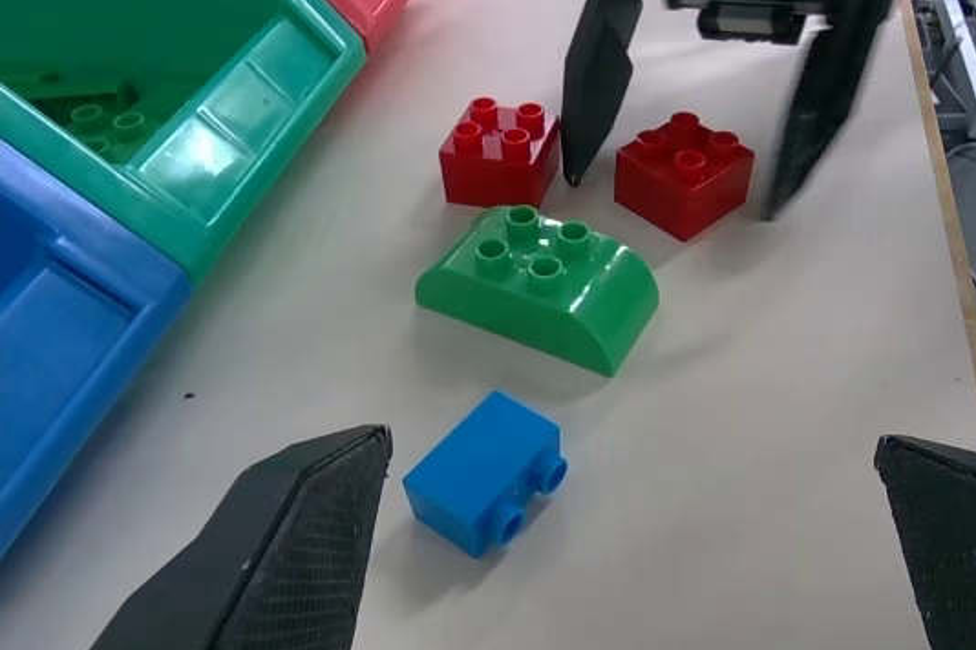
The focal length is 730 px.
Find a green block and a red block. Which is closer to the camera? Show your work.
Green block: at (545, 283), depth ≈ 18.4 cm
Red block: at (684, 174), depth ≈ 21.3 cm
Compare the depths: 18.4 < 21.3
Answer: green block
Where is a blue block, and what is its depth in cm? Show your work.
Position in the image: (472, 484)
Edges: (435, 530), (545, 420)
Span in pixels = √((545 - 435)² + (530 - 420)²) = 156 px
Physical span ≈ 3.4 cm
Distance from the camera = focal length × physical span / span in pixels = 730 × 3.4 / 156 = 15.9 cm
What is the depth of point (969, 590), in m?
0.079
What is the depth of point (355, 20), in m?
0.252
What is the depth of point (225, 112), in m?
0.203
